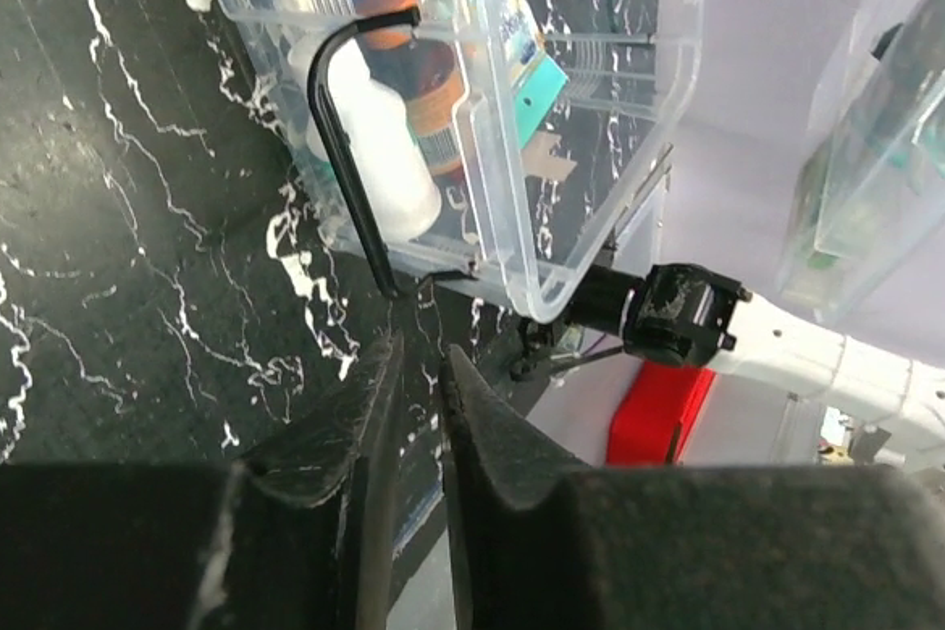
[request] how far do I still have to push forward to be even with the white bottle
[reply] 0.129 meters
[request] What's the sideways correction so the jaws line up with the white bottle?
[reply] 0.010 meters to the left
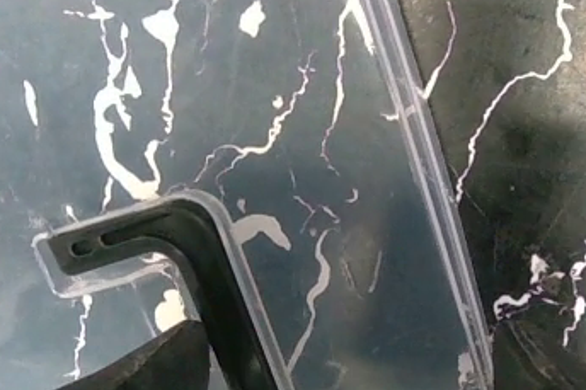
[request] how far do I still have to push forward to be even with the dark handle at 176,229
[reply] 0.027 meters
[request] What's the sideways correction so the jaws line up with the dark handle at 176,229?
[reply] 0.043 meters to the left
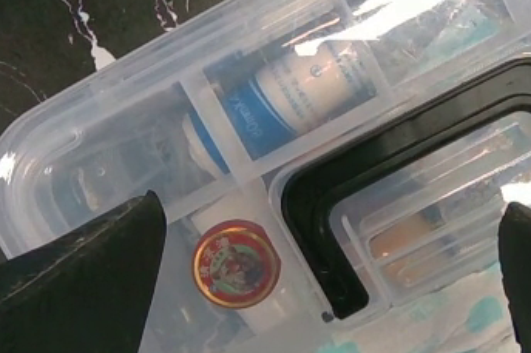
[request] how far do I still have to push forward to be even with the dark handle at 528,85
[reply] 0.025 meters
[request] What's the sideways correction so the jaws line up with the dark handle at 528,85?
[reply] 0.050 meters to the right
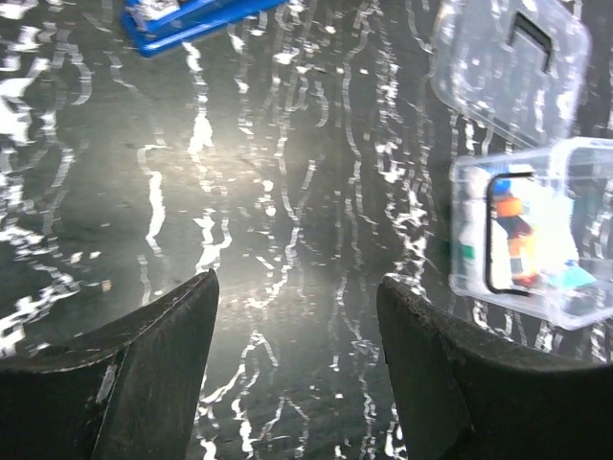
[request] how far do I still have to push forward to be even with the white bottle at 473,232
[reply] 0.174 meters
[request] What's the sideways correction so the jaws line up with the white bottle at 473,232?
[reply] 0.184 meters to the right
